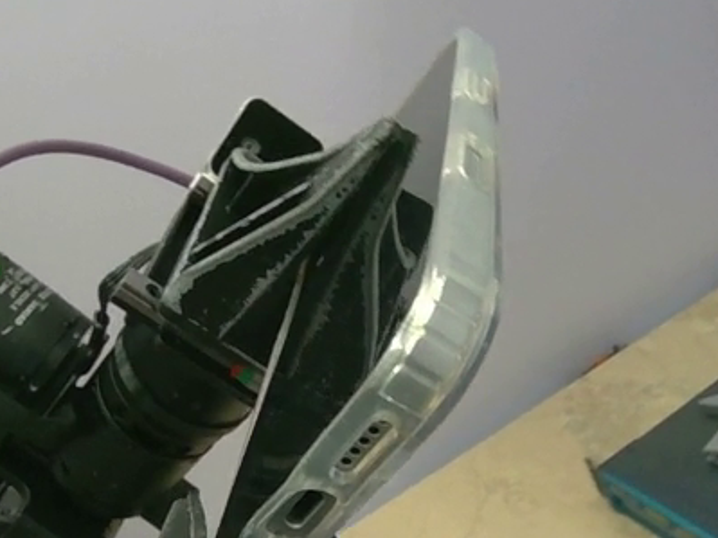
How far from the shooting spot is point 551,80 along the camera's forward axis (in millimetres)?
782

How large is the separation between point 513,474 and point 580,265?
0.761ft

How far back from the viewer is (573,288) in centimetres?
84.6

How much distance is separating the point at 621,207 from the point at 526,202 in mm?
110

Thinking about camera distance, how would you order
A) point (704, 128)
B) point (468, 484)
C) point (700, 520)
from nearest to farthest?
point (700, 520) → point (468, 484) → point (704, 128)

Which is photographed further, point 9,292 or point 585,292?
point 585,292

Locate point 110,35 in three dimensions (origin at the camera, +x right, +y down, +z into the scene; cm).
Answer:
(-20.4, -19.1, 63.7)

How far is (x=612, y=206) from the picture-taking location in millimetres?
839

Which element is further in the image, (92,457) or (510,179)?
(510,179)

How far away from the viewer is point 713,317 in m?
0.835

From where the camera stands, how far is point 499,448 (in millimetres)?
798

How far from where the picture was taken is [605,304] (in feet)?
2.839

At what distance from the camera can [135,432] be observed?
0.927 ft

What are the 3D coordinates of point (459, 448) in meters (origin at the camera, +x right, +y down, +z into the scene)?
(0.106, 0.193, 0.841)

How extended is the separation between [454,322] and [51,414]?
232mm

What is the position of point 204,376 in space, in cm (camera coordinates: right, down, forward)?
(-4.9, 3.4, 24.3)

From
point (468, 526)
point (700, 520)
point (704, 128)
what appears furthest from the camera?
point (704, 128)

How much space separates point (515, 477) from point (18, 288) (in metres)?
0.570

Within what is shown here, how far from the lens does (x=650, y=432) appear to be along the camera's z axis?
66.2 centimetres

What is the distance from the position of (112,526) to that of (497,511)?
476 millimetres

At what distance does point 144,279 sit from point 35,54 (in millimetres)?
465

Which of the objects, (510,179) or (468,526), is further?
(510,179)

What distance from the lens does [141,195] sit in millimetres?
669
